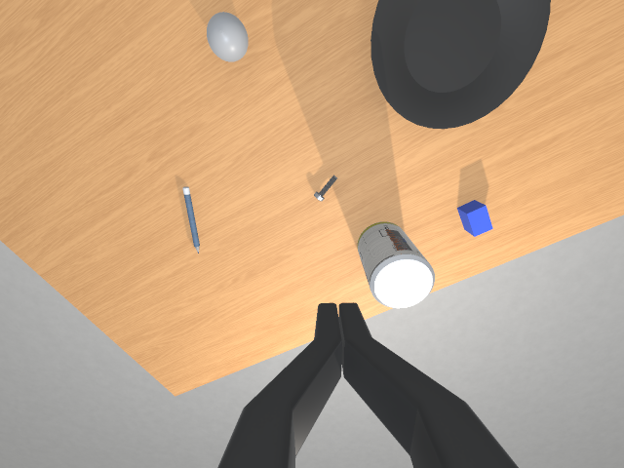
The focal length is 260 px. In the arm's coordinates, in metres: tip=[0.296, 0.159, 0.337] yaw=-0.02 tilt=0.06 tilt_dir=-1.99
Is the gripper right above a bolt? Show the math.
Bolt: pixel (325, 188)
Going straight down, the gripper lands at: (323, 184)
Offset right in the picture ~ 0.002 m
Offset up in the picture ~ -0.004 m
Picture right, in the arm's axes = (cos(yaw), sin(yaw)) = (cos(-0.02), sin(-0.02)) = (1.000, -0.020)
Picture up, in the arm's axes = (-sin(yaw), cos(yaw)) = (0.020, 1.000)
Move = offset right * picture right + offset up * picture up = 0.002 * (1.000, -0.020) + (-0.004) * (0.020, 1.000) = (0.002, -0.004) m
Target = tip + move = (0.296, 0.159) + (0.002, -0.004) = (0.298, 0.155) m
Length of the move = sqrt(0.002**2 + (-0.004)**2) = 0.004 m
Lined up (within 0.02 m)? 0.004 < 0.02, so yes
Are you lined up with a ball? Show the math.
Ball: pixel (227, 36)
Going straight down, the gripper lands at: (323, 184)
Offset right in the picture ~ -0.097 m
Offset up in the picture ~ 0.161 m
Picture right, in the arm's axes = (cos(yaw), sin(yaw)) = (cos(-0.02), sin(-0.02)) = (1.000, -0.020)
Picture up, in the arm's axes = (-sin(yaw), cos(yaw)) = (0.020, 1.000)
Move = offset right * picture right + offset up * picture up = -0.097 * (1.000, -0.020) + 0.161 * (0.020, 1.000) = (-0.094, 0.163) m
Target = tip + move = (0.296, 0.159) + (-0.094, 0.163) = (0.202, 0.322) m
Length of the move = sqrt((-0.094)**2 + 0.163**2) = 0.188 m
Lined up (within 0.02 m)? 0.188 >= 0.02, so no
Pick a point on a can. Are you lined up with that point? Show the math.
Can: pixel (394, 266)
Going straight down, the gripper lands at: (323, 184)
Offset right in the picture ~ 0.075 m
Offset up in the picture ~ -0.069 m
Picture right, in the arm's axes = (cos(yaw), sin(yaw)) = (cos(-0.02), sin(-0.02)) = (1.000, -0.020)
Picture up, in the arm's axes = (-sin(yaw), cos(yaw)) = (0.020, 1.000)
Move = offset right * picture right + offset up * picture up = 0.075 * (1.000, -0.020) + (-0.069) * (0.020, 1.000) = (0.074, -0.071) m
Target = tip + move = (0.296, 0.159) + (0.074, -0.071) = (0.370, 0.088) m
Length of the move = sqrt(0.074**2 + (-0.071)**2) = 0.103 m
Lined up (within 0.02 m)? 0.103 >= 0.02, so no
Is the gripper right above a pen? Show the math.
Pen: pixel (191, 217)
Going straight down, the gripper lands at: (323, 184)
Offset right in the picture ~ -0.192 m
Offset up in the picture ~ -0.045 m
Picture right, in the arm's axes = (cos(yaw), sin(yaw)) = (cos(-0.02), sin(-0.02)) = (1.000, -0.020)
Picture up, in the arm's axes = (-sin(yaw), cos(yaw)) = (0.020, 1.000)
Move = offset right * picture right + offset up * picture up = -0.192 * (1.000, -0.020) + (-0.045) * (0.020, 1.000) = (-0.193, -0.041) m
Target = tip + move = (0.296, 0.159) + (-0.193, -0.041) = (0.103, 0.118) m
Length of the move = sqrt((-0.193)**2 + (-0.041)**2) = 0.197 m
Lined up (within 0.02 m)? 0.197 >= 0.02, so no
